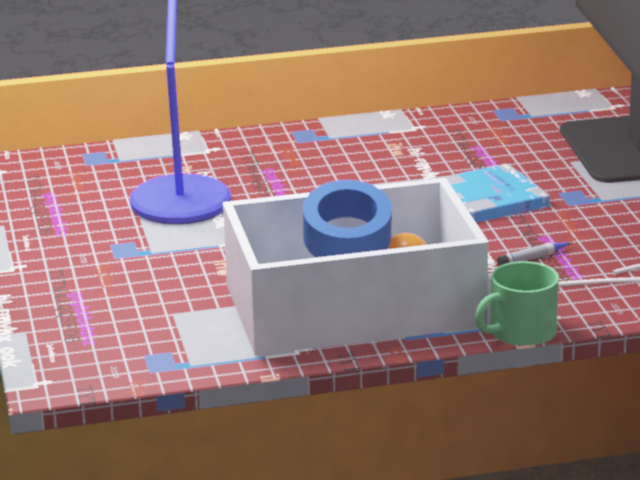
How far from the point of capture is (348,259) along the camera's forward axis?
2539 mm

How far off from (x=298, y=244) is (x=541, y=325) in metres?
0.358

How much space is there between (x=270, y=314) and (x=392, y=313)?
0.512 feet

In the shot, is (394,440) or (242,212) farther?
(394,440)

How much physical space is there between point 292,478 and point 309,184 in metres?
0.702

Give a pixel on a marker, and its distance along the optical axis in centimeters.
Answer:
(531, 253), 278.2 centimeters

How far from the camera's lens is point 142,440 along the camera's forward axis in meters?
3.434

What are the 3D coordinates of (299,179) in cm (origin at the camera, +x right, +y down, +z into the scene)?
(-3.0, -8.9, 304.5)

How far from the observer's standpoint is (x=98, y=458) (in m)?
3.430

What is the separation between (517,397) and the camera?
140.25 inches

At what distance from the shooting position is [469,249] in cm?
257.0

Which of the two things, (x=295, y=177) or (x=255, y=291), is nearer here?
(x=255, y=291)

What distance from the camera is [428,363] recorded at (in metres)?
2.554

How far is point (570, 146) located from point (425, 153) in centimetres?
22.0

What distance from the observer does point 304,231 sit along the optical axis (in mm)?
2627

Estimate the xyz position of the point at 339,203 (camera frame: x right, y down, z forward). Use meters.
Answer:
(0.025, -0.047, 2.663)

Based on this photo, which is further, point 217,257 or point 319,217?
point 217,257

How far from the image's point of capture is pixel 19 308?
269.6 cm
